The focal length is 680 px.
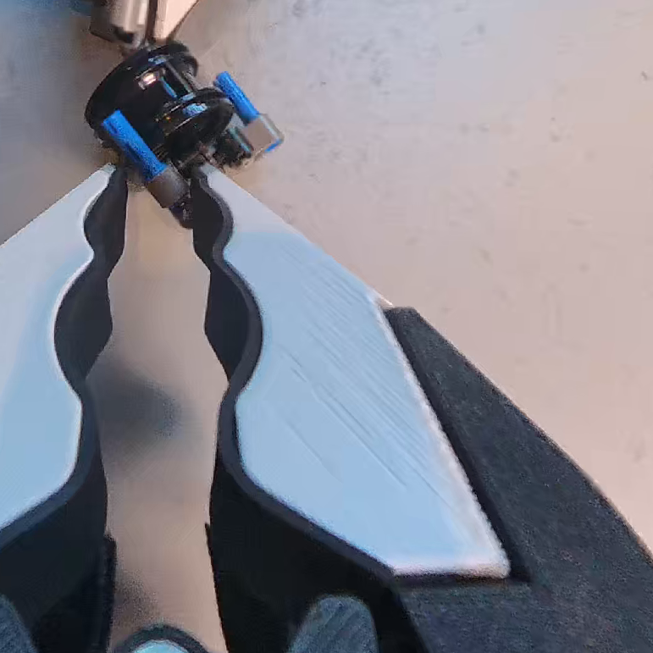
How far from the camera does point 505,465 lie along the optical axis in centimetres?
8.2

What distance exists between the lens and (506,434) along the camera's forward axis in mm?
86

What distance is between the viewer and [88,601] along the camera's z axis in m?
0.145

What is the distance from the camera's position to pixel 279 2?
0.191 meters

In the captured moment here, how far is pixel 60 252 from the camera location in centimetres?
9.8

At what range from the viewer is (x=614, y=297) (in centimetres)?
20.8
